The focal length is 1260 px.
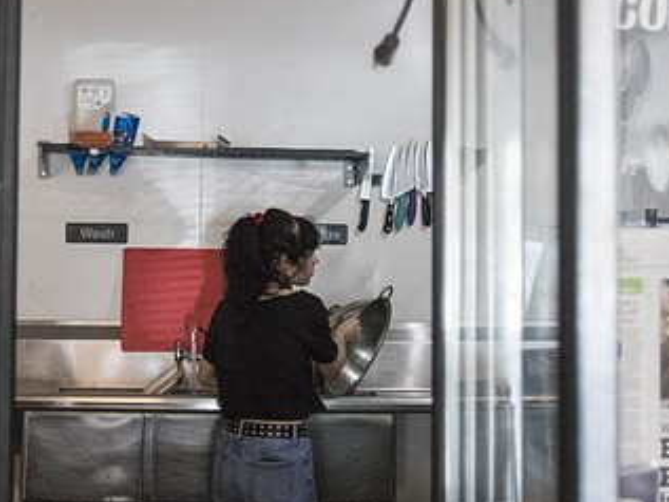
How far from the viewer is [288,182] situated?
5.79m

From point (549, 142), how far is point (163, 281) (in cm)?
424

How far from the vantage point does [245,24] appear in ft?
18.9

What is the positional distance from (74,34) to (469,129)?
3854 millimetres

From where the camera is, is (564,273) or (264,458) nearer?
(564,273)

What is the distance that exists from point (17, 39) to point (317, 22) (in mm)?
3825

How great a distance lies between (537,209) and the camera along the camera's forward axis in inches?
69.5

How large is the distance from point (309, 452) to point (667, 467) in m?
2.40

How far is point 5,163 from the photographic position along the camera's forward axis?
2.02m

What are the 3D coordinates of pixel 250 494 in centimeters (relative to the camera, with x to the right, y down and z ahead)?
(-30, 84, 444)

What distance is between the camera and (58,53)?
18.5 feet

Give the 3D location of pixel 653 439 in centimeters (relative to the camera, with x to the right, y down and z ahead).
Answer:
(52, 31, 214)

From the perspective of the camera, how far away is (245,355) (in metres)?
4.37

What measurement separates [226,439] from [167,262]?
145cm

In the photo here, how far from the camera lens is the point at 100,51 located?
5657mm

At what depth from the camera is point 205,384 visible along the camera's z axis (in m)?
5.59

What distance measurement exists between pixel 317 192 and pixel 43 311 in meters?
1.37

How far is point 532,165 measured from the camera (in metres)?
1.77

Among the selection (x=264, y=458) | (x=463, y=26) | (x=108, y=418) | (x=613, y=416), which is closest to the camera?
(x=613, y=416)

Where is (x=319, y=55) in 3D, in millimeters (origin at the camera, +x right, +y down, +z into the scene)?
(-69, -909, 5802)

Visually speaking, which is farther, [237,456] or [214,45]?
[214,45]

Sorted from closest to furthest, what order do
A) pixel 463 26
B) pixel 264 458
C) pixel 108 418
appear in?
1. pixel 463 26
2. pixel 264 458
3. pixel 108 418
